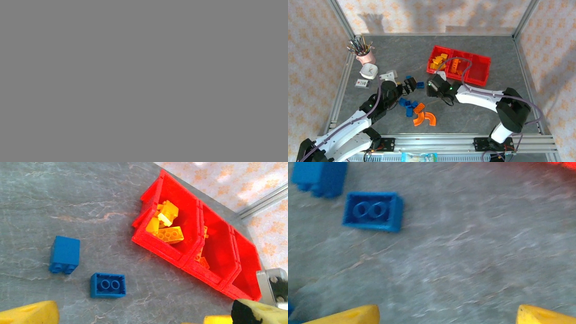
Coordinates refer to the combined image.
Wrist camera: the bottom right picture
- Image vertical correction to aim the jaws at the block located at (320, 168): up
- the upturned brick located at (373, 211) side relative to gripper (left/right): left
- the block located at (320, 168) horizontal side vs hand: left
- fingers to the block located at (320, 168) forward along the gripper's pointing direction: 124 millimetres
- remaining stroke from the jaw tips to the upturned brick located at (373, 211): 102 millimetres
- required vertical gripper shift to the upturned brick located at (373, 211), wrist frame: 17 millimetres up
